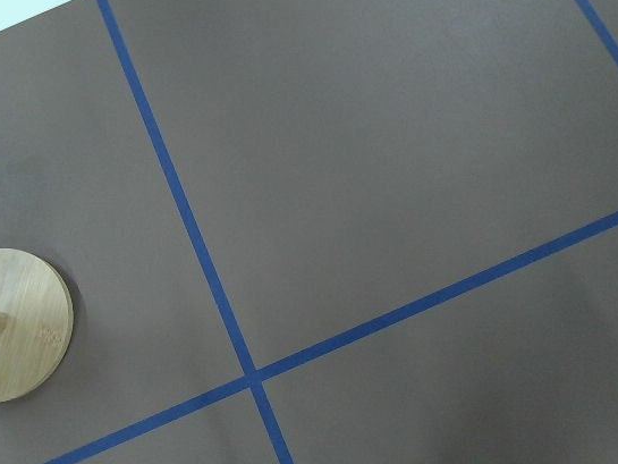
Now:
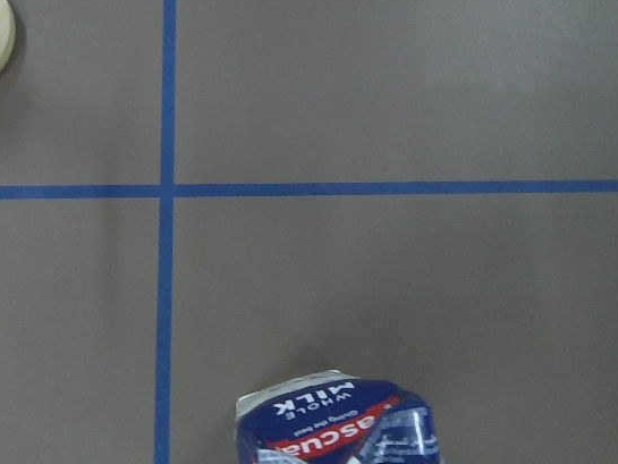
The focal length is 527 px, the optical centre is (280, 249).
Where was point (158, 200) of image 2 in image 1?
[249, 390]
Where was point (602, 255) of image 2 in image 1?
out of view
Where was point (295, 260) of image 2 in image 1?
[387, 396]
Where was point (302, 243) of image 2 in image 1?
[387, 378]
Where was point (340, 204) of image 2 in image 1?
[406, 328]
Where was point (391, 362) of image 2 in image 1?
[509, 455]
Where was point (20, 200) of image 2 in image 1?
[136, 438]
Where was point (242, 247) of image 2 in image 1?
[337, 403]
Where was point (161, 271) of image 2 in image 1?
[278, 453]
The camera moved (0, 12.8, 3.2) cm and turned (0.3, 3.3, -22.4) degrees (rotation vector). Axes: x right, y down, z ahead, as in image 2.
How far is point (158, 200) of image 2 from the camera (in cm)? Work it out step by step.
Same point in image 1: (249, 390)
Lens distortion: small
Corrected for the turn = (249, 390) rotated by (-0.3, -3.3, 22.4) degrees = (167, 365)
Parallax in y = 365 − 200 = 165 px
Pixels from centre = 365 − 249 = 116 px
Depth = (focal length × move down − pixels from centre × move ahead) ÷ parallax = (527 × 12.8 − 116 × 3.2) ÷ 165 = (6745.6 − 371.2) ÷ 165 = 6374.4 ÷ 165 = 38.6 cm
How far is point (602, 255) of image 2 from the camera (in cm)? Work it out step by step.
Same point in image 1: out of view, so can't triangulate
Estimated depth ≈ 40.2 cm
